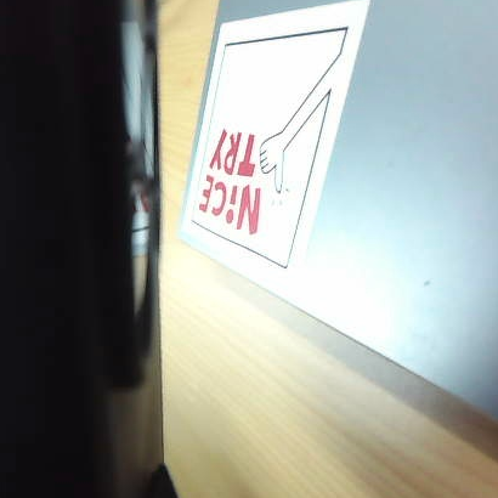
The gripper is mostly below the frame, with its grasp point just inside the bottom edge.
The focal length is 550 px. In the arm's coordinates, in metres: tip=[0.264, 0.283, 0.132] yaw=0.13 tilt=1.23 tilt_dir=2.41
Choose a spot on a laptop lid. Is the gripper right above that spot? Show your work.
Laptop lid: pixel (416, 193)
Going straight down, the gripper lands at: (492, 476)
Gap right in the image ≈ 0.005 m, after correcting for the viewing angle (in raw pixels, the point is left of the landing spot)
Gap up in the image ≈ 0.070 m
Image right, in the arm's axes = (cos(yaw), sin(yaw)) = (cos(0.13), sin(0.13)) = (0.992, 0.130)
Image up, in the arm's axes = (-sin(yaw), cos(yaw)) = (-0.130, 0.992)
Move = gap right * image right + gap up * image up = 0.005 * (0.992, 0.130) + 0.070 * (-0.130, 0.992) = (-0.004, 0.070) m
New position = tip + move = (0.264, 0.283) + (-0.004, 0.070) = (0.260, 0.353) m
Length of the move = sqrt((-0.004)^2 + 0.070^2) = 0.070 m
Lined up (within 0.02 m)? 0.070 >= 0.02, so no
